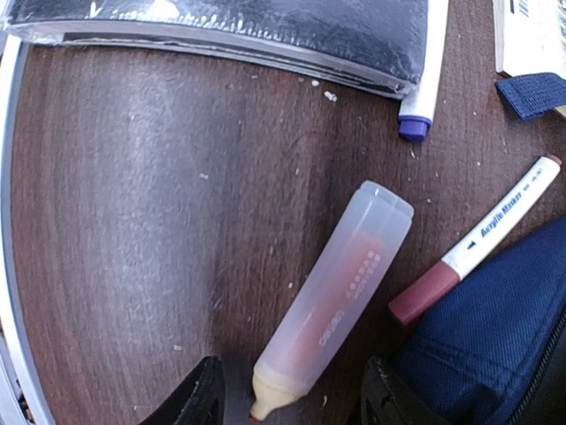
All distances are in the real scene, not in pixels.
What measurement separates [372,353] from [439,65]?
11.9 cm

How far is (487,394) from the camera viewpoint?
69 mm

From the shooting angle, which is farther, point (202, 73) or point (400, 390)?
point (202, 73)

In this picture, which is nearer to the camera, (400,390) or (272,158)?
(400,390)

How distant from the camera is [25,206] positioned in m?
0.09

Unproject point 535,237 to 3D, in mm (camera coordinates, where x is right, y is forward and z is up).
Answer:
(123, 113, -13)

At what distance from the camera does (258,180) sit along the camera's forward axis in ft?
0.33

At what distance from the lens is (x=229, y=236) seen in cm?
10.0

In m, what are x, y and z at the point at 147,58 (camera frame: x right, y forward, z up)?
(-0.050, 0.090, 0.054)

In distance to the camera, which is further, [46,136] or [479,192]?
[479,192]

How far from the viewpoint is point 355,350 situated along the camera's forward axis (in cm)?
11.2

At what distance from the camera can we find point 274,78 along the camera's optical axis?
0.320 ft

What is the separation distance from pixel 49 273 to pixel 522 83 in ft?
0.73

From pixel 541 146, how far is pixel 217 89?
0.16 m

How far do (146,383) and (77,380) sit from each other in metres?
0.04

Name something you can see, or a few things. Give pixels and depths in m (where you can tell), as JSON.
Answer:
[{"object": "blue-capped pen", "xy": [425, 80]}, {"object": "maroon cap", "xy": [426, 293], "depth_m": 0.108}, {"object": "translucent highlighter", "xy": [331, 301], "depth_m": 0.095}]

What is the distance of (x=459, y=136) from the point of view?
0.11 meters

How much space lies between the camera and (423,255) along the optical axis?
0.369 ft
